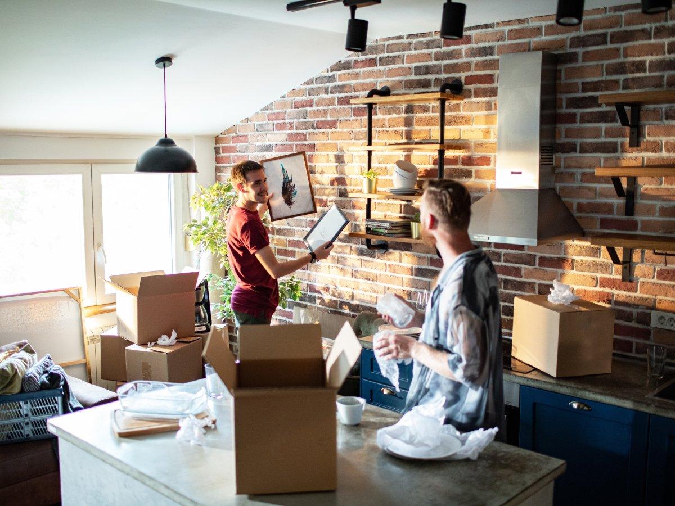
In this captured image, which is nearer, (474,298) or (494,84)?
(474,298)

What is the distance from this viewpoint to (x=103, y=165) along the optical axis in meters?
4.79

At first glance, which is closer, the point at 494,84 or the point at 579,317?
the point at 579,317

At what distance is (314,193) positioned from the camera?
459cm

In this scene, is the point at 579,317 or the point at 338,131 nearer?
the point at 579,317

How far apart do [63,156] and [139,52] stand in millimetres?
1296

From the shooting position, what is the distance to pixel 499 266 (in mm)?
3668

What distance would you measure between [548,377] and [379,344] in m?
1.22

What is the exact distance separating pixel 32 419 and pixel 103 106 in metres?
1.92

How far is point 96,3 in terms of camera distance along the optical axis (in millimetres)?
2969

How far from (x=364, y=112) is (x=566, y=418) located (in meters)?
2.23

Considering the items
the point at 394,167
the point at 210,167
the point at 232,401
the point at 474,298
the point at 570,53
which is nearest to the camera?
the point at 232,401

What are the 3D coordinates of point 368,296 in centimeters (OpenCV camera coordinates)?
(20, 28, 434)

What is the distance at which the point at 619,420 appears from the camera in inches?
108

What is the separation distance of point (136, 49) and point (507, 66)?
1908 millimetres

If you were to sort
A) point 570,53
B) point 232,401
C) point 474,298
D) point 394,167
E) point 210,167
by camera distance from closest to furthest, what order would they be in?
point 232,401, point 474,298, point 570,53, point 394,167, point 210,167

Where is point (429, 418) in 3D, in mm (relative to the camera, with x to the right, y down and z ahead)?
(275, 495, 2016)

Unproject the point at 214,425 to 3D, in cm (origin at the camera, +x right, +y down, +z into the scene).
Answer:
(-40, 56, 218)

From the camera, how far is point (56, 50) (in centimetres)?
331

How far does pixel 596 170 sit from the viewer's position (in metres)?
3.01

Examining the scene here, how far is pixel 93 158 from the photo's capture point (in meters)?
4.69

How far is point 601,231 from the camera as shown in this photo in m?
3.29

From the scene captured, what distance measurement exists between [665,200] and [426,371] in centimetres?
162
